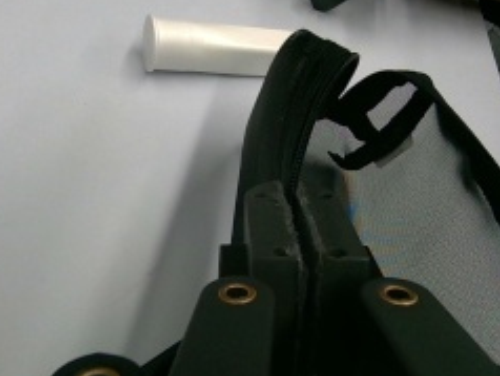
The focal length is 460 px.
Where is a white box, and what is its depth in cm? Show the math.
Pixel: (217, 45)
Opposite edges: (213, 75), (219, 25)
Apparent size = √((219 − 213)² + (75 − 25)²) = 50 px
Actual size ≈ 2.5 cm
Distance from the camera = focal length × actual size / apparent size = 460 × 2.5 / 50 = 23.0 cm
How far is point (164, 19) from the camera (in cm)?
21.7
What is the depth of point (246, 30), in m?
0.238
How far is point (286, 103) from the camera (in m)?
0.160
